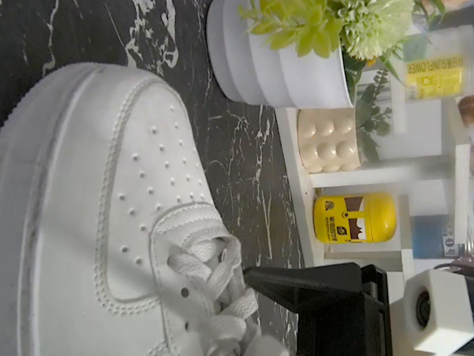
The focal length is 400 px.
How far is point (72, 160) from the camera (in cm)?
13.8
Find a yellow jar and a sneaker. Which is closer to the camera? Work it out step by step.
Yellow jar: pixel (352, 219), depth: about 60.6 cm
Sneaker: pixel (118, 348), depth: about 13.9 cm
Depths: 13.9 < 60.6
Answer: sneaker
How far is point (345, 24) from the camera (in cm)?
27.3
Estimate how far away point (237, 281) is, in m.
0.176
